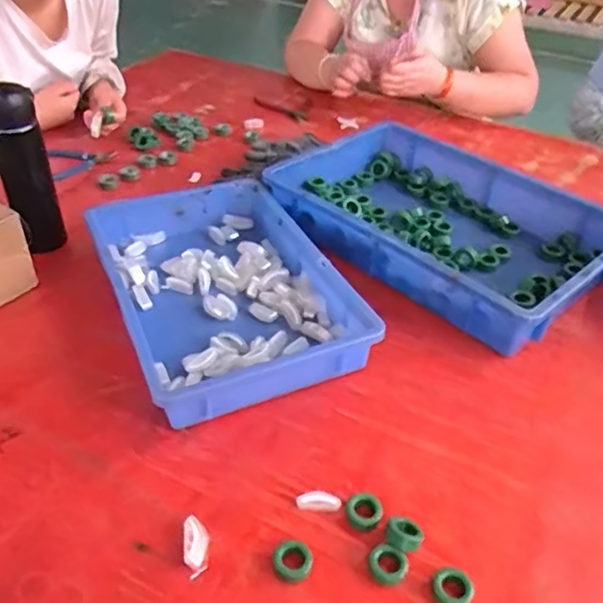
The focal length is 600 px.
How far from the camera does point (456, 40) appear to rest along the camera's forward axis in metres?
1.227

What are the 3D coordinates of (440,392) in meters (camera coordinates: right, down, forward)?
(0.145, 0.095, 0.630)

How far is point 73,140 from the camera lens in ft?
3.528

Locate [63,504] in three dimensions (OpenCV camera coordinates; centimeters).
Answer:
(-20.5, 17.4, 51.8)

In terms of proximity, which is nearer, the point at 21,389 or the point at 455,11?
the point at 21,389

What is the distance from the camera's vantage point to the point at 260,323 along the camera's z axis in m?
0.713

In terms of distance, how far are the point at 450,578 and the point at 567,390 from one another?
0.257 metres

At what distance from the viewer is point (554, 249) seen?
2.749 ft

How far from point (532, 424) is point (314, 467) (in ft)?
0.729

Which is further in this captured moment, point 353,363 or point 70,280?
point 70,280

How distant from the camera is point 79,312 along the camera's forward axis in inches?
28.79

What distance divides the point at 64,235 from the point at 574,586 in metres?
0.719

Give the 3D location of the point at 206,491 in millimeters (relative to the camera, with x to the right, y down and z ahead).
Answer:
(-85, 168, 535)

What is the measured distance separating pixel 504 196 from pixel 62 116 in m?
0.794

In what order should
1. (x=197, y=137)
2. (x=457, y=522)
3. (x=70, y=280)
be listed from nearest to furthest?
(x=457, y=522), (x=70, y=280), (x=197, y=137)

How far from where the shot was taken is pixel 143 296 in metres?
0.740

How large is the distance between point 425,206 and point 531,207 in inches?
5.96

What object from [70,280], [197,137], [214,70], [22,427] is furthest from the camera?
[214,70]

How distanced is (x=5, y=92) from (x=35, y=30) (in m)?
0.412

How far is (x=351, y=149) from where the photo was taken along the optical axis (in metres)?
0.964

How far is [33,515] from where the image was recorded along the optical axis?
0.511m

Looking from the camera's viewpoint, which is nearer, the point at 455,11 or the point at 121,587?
the point at 121,587

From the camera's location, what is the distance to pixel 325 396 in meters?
0.619
